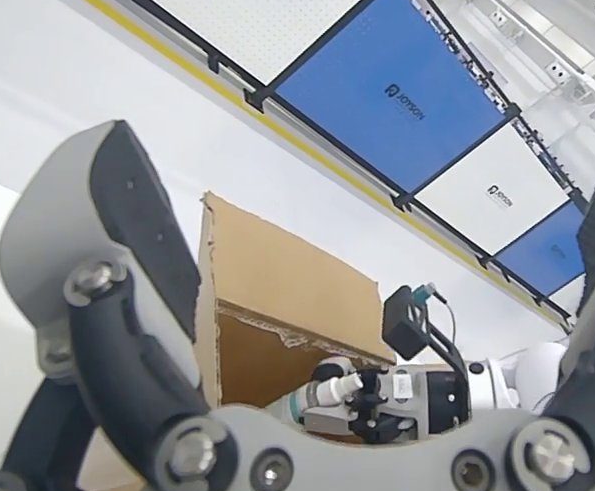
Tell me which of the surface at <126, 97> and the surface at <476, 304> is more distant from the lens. Probably the surface at <476, 304>.
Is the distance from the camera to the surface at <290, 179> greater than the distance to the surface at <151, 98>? yes
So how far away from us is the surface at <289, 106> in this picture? It's roughly 2.83 m from the lens.
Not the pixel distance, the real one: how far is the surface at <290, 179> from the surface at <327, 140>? I get 0.65 m.
